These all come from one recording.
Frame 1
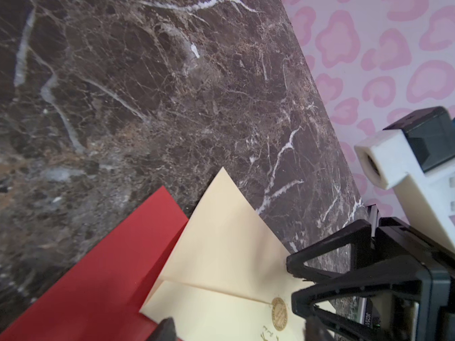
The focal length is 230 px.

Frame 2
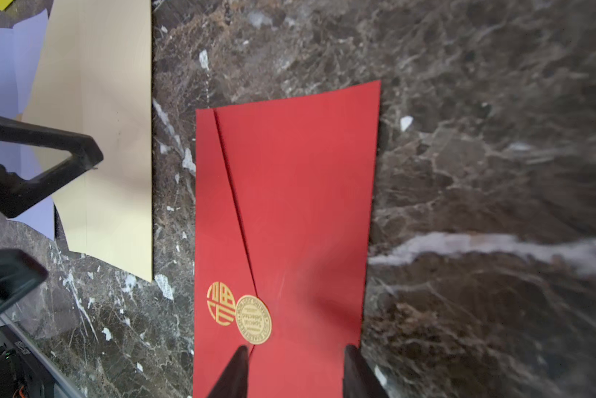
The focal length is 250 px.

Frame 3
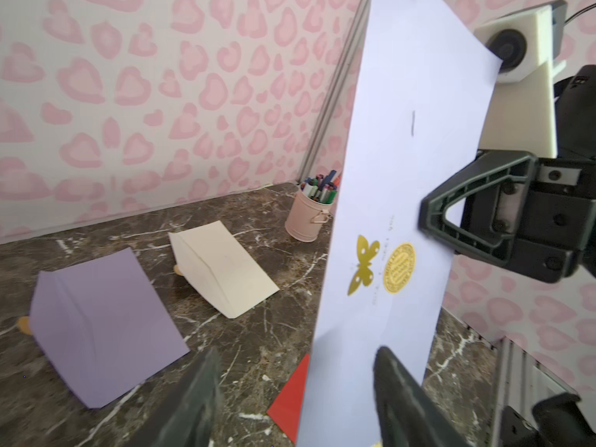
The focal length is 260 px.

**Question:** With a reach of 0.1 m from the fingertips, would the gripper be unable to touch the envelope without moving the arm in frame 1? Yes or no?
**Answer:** no

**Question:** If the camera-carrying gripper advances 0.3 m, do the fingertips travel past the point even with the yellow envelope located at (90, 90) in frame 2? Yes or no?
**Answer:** yes

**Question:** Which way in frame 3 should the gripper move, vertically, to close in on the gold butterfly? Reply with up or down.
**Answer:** up

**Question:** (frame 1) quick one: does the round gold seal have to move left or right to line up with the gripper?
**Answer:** left

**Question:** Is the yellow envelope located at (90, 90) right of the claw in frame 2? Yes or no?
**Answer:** no

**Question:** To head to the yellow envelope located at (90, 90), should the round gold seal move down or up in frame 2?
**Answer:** up

